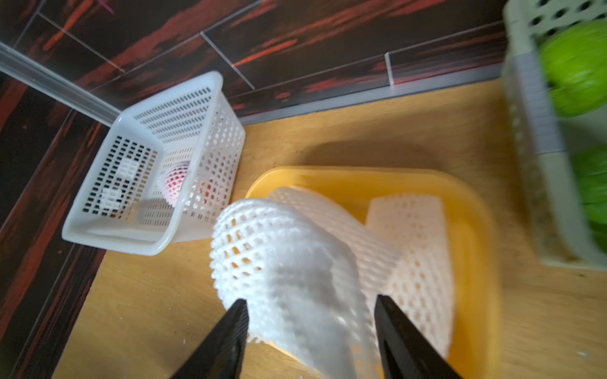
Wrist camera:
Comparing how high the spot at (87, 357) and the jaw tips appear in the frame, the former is lower.
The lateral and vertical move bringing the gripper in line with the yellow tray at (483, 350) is 115 mm right and 64 mm down.
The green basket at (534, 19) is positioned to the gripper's right.
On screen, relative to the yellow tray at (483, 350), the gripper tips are higher.
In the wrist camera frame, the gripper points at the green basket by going up.
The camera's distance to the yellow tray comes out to 139 mm.
